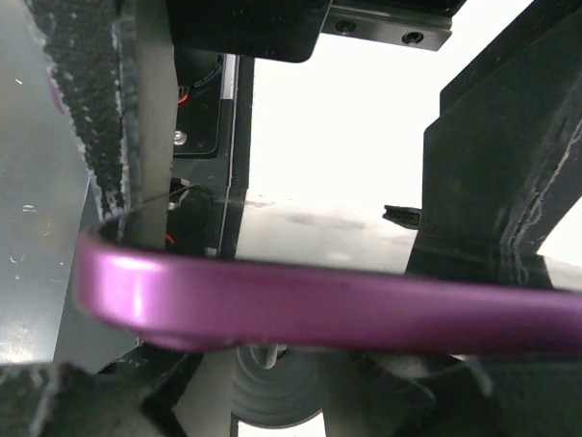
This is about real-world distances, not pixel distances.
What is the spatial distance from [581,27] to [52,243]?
1.242 feet

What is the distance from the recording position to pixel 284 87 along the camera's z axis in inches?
15.92

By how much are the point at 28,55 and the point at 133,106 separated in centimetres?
45.1

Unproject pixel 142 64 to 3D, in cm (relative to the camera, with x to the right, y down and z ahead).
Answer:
(-2.6, -2.7, 7.2)

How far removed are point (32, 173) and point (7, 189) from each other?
25 mm

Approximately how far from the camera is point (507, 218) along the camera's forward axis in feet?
0.316

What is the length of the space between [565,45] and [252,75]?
1.175 ft

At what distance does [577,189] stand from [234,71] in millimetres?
371

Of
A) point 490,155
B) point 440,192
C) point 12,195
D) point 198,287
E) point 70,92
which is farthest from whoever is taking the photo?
point 12,195

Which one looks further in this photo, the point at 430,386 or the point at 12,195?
the point at 12,195

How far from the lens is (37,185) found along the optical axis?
0.368 m

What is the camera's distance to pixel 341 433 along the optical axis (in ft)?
0.308

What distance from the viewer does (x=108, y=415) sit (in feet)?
0.103

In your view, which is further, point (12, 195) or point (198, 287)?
point (12, 195)

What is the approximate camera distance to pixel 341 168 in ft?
1.219

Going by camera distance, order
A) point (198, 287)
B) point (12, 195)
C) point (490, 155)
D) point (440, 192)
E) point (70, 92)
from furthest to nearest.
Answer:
1. point (12, 195)
2. point (440, 192)
3. point (490, 155)
4. point (70, 92)
5. point (198, 287)

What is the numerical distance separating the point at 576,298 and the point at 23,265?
1.279 ft

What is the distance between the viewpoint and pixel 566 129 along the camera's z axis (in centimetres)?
8.2

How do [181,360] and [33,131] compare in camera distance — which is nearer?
[181,360]

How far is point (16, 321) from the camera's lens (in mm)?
325

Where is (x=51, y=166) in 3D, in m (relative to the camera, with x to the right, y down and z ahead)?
(-0.221, -0.048, 0.375)

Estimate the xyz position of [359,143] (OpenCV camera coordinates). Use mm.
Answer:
(62, -67, 381)

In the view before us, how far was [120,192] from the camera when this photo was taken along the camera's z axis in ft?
0.275
